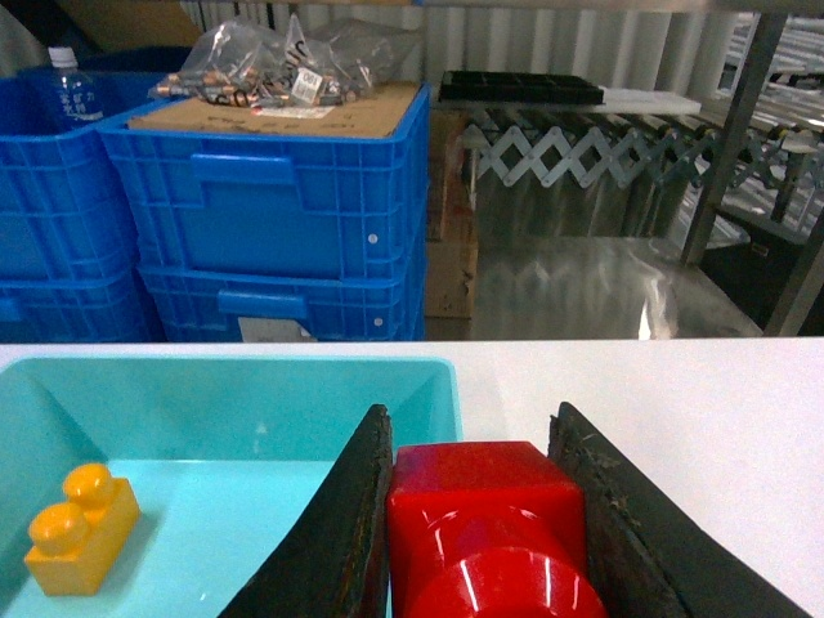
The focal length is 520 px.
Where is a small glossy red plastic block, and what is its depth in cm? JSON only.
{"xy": [487, 534], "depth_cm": 7.1}
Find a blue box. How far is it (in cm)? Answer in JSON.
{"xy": [224, 202], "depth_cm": 55.8}
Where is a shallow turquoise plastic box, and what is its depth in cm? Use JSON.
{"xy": [224, 444], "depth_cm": 41.0}
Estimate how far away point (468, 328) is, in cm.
107.7
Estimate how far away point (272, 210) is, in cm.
55.9
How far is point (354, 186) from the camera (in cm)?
53.7
